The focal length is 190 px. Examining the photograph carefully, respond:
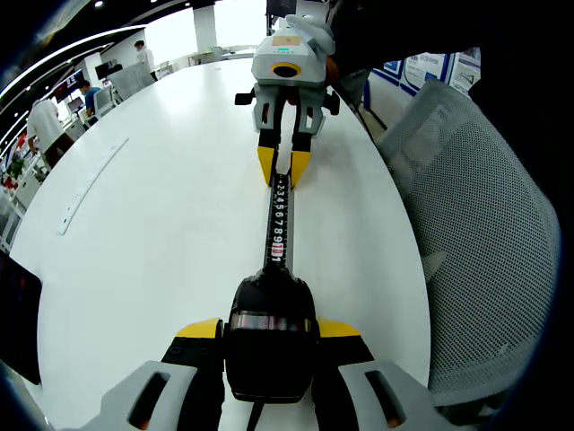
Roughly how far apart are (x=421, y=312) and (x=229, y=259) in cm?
21.8

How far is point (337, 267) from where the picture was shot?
18.1 cm

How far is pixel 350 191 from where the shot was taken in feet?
0.77

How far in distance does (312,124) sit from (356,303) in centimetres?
19.7

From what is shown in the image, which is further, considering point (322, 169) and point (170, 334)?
point (322, 169)

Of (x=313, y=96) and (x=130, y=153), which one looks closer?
(x=313, y=96)

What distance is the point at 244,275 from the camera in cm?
17.7

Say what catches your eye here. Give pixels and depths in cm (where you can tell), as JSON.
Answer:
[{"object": "grey mesh chair", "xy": [475, 243]}, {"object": "black tape measure case", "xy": [270, 337], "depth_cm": 7.2}]

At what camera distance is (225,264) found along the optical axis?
183 mm

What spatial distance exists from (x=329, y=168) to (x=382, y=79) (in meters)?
1.67

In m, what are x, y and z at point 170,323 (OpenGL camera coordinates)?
(-0.103, -0.095, -0.147)

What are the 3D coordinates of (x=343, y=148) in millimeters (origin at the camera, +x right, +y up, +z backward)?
(113, 131, -290)

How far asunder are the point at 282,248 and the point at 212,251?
0.07m

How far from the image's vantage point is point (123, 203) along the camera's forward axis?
23.2 centimetres

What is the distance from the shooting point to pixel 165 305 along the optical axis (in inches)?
6.17

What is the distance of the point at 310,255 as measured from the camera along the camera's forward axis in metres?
0.19

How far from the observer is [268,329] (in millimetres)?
74

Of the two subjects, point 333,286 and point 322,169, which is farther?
point 322,169
